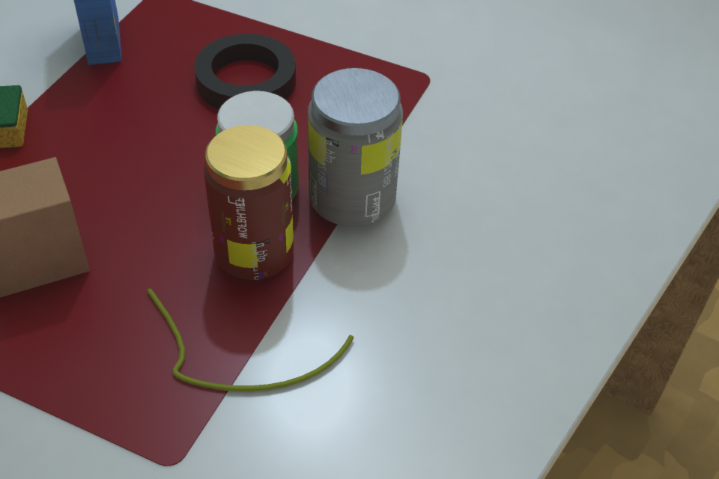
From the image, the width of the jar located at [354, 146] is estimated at 86 mm.
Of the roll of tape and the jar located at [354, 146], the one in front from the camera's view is the jar.
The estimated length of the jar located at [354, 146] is 154 mm.
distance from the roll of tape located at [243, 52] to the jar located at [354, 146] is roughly 312 mm
